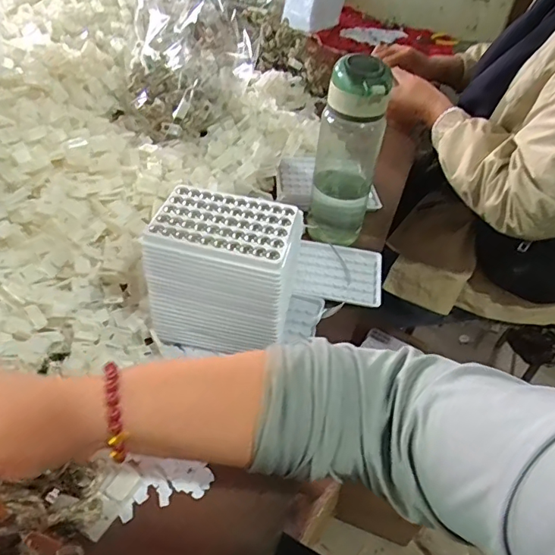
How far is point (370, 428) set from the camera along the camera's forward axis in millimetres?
315

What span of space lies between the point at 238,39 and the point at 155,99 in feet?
0.663

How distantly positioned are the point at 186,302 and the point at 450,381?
250 mm

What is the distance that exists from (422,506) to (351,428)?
63 mm

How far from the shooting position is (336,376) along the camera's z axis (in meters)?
0.324

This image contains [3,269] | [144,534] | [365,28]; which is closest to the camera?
[144,534]

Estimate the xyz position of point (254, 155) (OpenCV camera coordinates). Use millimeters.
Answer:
(-34, -178, 715)

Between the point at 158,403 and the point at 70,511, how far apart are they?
0.140 meters

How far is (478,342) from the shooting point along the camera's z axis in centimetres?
158.0

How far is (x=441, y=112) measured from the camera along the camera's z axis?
2.666 ft

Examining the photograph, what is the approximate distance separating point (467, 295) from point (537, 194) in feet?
0.934

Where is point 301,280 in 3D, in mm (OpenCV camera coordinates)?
(28, 3, 572)

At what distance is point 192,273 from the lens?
0.438 metres

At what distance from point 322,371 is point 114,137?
45.4 centimetres

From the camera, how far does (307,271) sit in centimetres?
58.6

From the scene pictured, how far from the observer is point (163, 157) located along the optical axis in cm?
64.8

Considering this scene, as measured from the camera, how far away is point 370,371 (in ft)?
1.073

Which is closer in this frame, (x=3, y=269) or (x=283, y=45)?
(x=3, y=269)

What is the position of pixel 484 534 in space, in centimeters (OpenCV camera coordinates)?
(11.3, 14.0, 26.6)

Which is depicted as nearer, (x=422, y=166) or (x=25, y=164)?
(x=25, y=164)

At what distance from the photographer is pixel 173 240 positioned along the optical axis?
16.52 inches

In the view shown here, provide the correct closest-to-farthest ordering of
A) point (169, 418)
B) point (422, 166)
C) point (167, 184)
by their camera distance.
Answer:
point (169, 418), point (167, 184), point (422, 166)

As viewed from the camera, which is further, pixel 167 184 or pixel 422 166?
pixel 422 166
